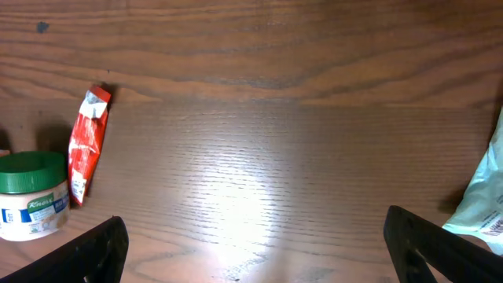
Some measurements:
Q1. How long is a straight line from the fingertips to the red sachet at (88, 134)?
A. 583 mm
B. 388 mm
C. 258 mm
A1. C

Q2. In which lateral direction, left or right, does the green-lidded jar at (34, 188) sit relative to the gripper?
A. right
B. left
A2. B

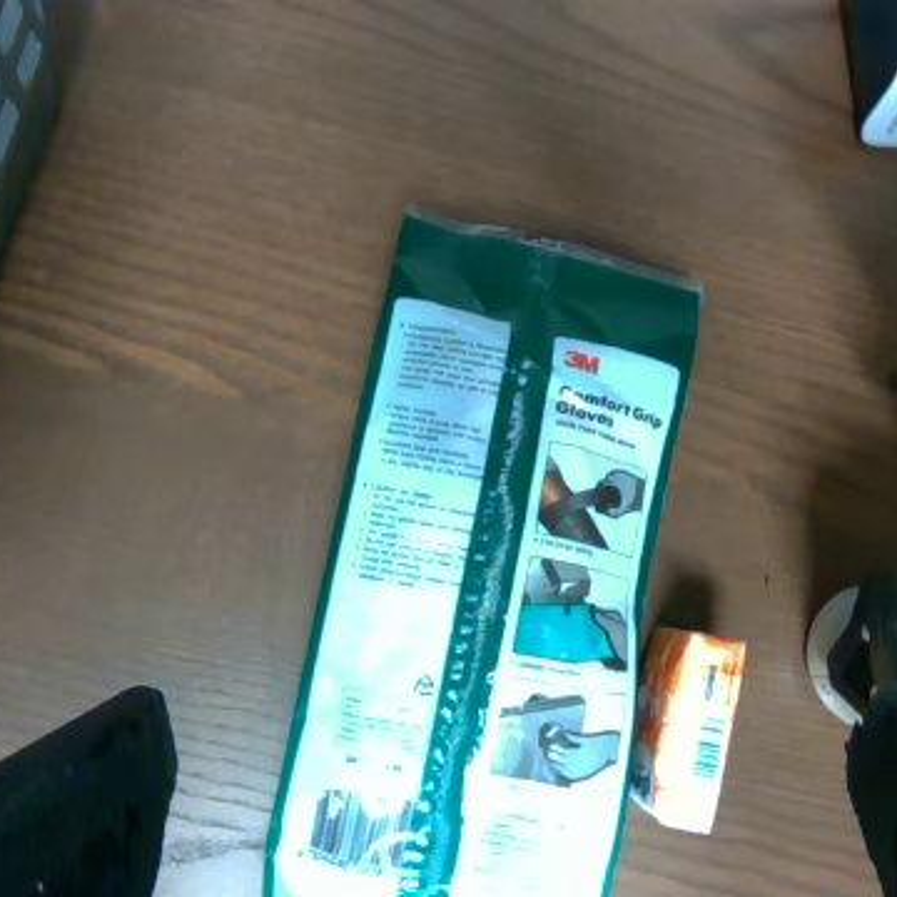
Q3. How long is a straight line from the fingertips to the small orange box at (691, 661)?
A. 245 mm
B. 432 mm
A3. A

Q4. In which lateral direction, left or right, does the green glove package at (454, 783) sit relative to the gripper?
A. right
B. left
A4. B

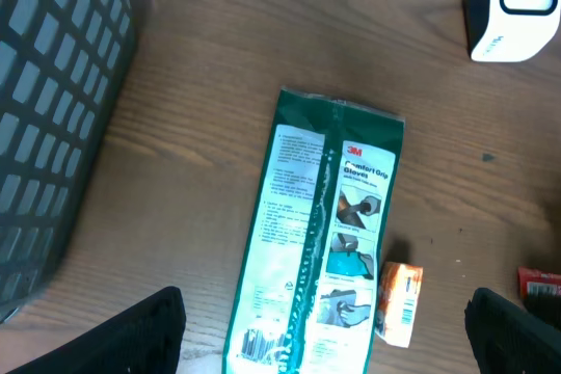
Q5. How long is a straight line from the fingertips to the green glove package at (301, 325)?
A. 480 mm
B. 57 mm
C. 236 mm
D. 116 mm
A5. C

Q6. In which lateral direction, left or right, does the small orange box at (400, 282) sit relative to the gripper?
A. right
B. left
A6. A

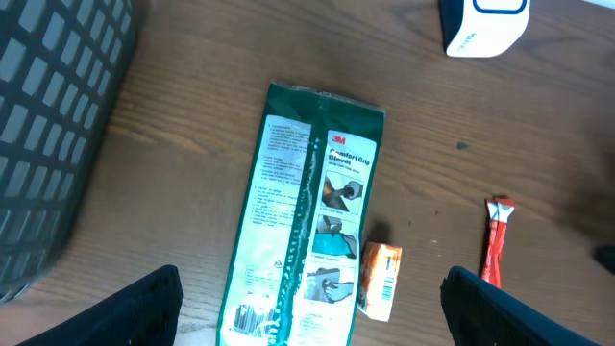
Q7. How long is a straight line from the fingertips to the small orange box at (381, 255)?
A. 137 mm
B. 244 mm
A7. B

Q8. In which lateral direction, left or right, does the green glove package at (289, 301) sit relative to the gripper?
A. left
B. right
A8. A

